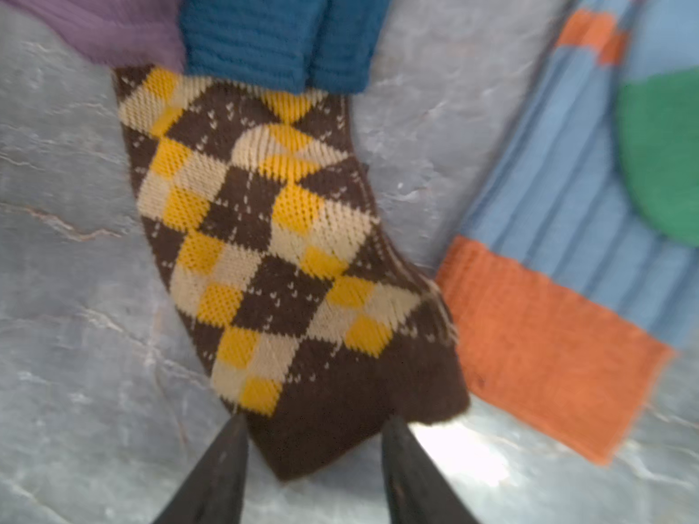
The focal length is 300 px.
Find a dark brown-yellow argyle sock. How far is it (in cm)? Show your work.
Position in the image: (319, 325)
Edge pixels: (201, 76), (371, 435)
Size in pixels = √((371 − 201)² + (435 − 76)²) = 397 px
Real size ≈ 11.7 cm
Distance from the camera = focal length × real size / size in pixels = 300 × 11.7 / 397 = 8.8 cm
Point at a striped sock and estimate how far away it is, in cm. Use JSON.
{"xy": [573, 293], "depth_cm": 9.3}
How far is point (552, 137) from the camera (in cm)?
9.0
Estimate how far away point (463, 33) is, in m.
0.097
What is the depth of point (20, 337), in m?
0.112
